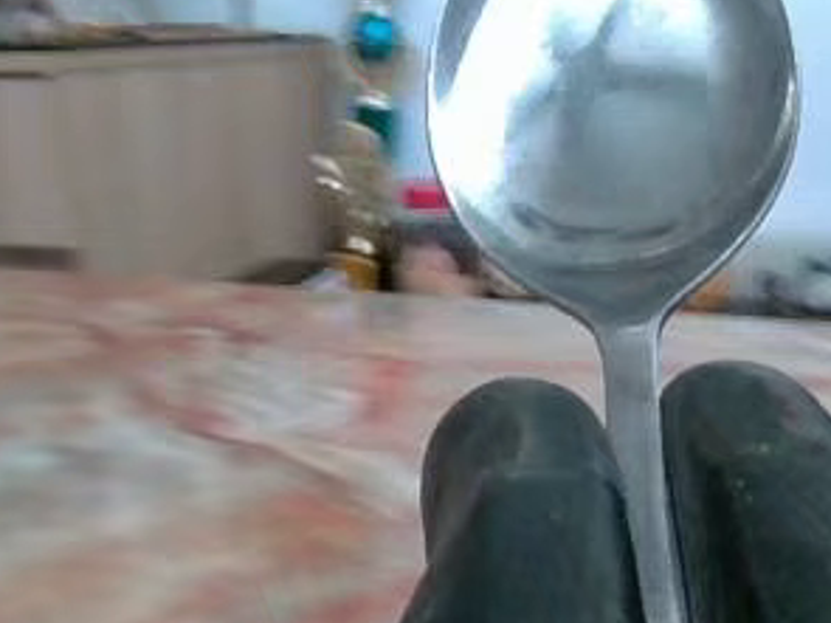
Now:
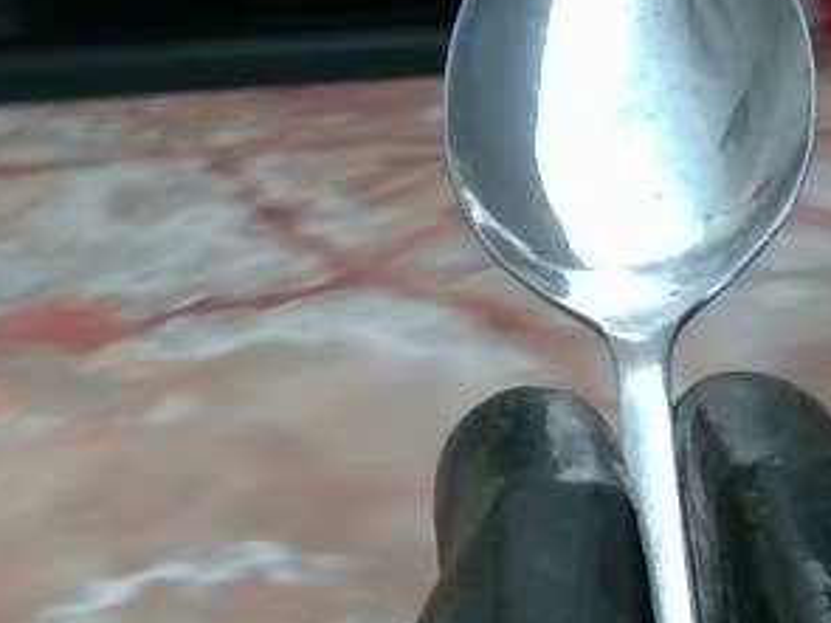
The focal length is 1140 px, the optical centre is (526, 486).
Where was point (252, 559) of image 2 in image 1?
out of view
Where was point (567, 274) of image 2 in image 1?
moved
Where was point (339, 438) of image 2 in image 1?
out of view
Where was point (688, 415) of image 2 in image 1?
on the gripper
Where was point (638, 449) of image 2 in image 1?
moved
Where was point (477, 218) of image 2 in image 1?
moved
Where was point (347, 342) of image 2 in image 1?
out of view
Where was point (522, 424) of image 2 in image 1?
on the gripper
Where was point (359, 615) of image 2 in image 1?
out of view
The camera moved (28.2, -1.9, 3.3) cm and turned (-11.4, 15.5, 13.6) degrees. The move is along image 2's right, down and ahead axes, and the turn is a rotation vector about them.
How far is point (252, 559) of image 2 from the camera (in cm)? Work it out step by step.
Same point in image 1: out of view, so can't triangulate
Depth ~ 31.5 cm
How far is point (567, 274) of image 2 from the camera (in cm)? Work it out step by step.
Same point in image 1: it moved, so can't triangulate
Depth ~ 12.0 cm
